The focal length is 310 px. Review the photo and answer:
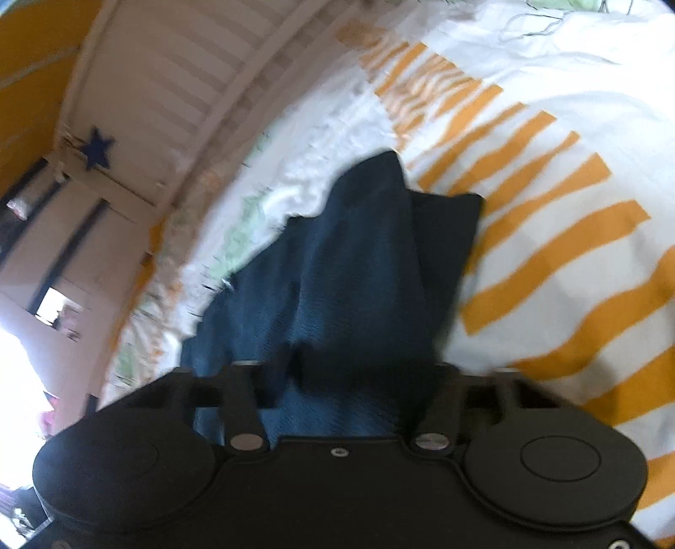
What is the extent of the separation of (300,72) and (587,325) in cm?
115.9

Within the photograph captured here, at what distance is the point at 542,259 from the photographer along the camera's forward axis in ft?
0.360

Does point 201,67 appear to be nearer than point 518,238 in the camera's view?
No

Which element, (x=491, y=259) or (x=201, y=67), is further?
(x=201, y=67)

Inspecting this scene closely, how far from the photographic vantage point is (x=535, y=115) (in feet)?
0.458

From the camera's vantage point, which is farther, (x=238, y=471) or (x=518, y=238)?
(x=518, y=238)

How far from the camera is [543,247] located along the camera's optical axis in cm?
11.1

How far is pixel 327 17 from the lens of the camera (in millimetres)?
863

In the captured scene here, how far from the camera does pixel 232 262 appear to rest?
534 mm

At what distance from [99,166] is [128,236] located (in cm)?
45.4

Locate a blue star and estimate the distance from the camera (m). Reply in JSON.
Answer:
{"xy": [98, 148], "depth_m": 1.131}

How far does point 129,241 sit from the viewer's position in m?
1.265

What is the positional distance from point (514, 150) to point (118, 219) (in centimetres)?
165.7

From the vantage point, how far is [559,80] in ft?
0.430

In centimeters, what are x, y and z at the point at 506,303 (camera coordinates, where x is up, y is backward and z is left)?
(-1.1, -11.6, -6.7)

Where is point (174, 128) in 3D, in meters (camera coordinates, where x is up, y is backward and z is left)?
(0.664, -1.160, 0.754)

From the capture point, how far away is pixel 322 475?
0.048m

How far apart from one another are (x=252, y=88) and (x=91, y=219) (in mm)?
980
